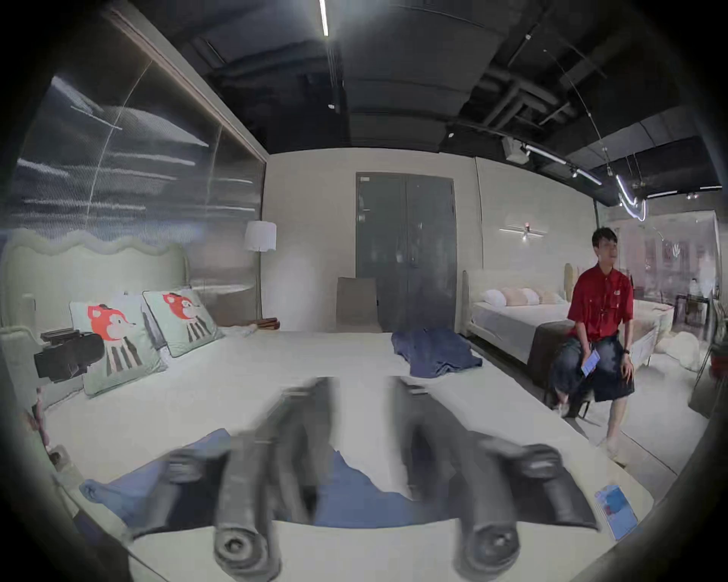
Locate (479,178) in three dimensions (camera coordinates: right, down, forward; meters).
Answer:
(1.789, -1.751, 2.741)

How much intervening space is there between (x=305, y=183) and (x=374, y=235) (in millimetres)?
1249

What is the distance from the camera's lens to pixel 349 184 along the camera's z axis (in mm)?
2770

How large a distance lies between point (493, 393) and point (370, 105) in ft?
8.95

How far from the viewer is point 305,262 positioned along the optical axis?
2816 millimetres

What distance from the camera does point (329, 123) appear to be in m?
2.65

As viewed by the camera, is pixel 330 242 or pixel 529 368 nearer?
pixel 529 368

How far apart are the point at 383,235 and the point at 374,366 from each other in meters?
2.27

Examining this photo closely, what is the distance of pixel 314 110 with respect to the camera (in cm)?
260.2

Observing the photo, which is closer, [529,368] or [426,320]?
[529,368]

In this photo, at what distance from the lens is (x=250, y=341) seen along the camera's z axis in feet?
3.60

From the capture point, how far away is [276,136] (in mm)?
2672

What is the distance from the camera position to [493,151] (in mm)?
2704

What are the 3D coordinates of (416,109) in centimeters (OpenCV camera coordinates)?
(59.8, -206.5, 182.2)

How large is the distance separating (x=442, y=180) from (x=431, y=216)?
24.12 inches

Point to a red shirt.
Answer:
(599,315)

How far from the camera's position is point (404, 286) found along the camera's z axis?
2906mm

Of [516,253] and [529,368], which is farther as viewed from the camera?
[516,253]
